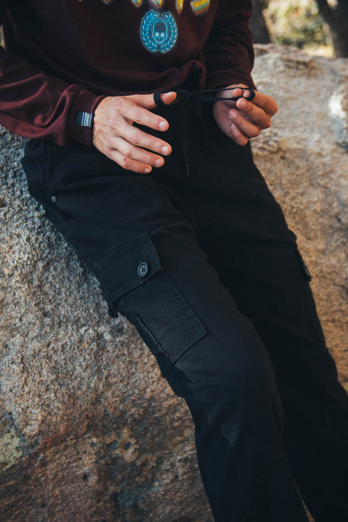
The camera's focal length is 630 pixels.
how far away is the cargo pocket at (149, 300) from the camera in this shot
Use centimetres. approx. 92.5 cm
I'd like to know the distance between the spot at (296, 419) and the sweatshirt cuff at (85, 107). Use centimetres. approx. 64.7 cm
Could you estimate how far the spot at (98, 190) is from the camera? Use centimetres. approx. 101.1 cm
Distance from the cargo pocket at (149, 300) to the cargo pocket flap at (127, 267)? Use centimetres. approx. 6.1 cm
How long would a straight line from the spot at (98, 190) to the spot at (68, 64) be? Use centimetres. approx. 21.9 cm
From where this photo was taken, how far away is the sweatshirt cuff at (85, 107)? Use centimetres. approx. 97.2 cm
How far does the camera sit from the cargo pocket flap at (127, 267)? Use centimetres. approx. 94.2 cm
